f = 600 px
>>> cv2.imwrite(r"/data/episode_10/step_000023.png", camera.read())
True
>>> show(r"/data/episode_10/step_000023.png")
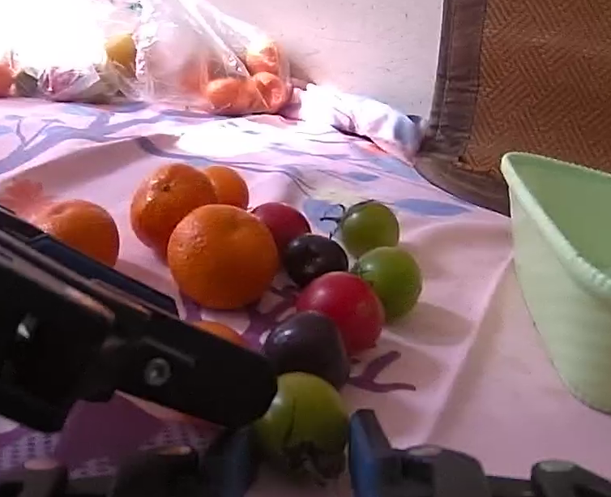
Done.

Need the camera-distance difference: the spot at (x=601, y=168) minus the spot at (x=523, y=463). 25.1 cm
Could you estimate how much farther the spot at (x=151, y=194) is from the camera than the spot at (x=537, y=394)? 3.9 cm
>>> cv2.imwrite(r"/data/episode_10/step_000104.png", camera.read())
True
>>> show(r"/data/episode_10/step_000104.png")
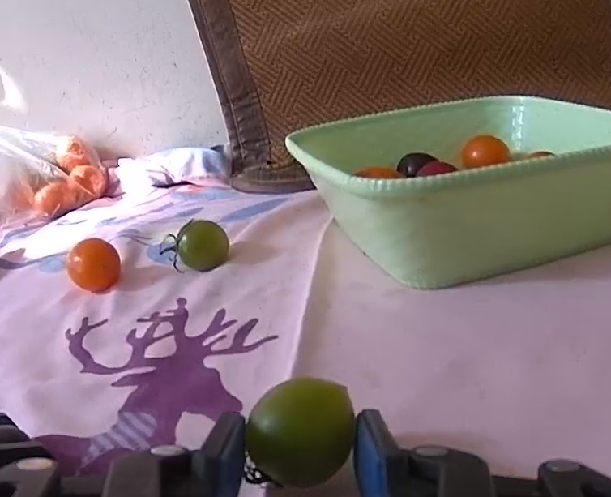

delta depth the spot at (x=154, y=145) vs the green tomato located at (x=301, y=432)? 43.6 cm
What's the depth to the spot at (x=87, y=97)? 55.9 cm
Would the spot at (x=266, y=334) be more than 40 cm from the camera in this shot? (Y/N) N
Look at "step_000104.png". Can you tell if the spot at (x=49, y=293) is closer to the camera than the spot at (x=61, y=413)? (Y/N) N
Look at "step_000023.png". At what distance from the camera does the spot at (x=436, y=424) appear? 17.8 cm
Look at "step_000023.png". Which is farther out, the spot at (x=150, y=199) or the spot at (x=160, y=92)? the spot at (x=160, y=92)
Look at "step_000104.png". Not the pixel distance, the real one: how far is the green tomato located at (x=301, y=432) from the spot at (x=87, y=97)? 51.3 cm
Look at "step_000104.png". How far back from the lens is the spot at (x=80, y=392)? 22.4 cm
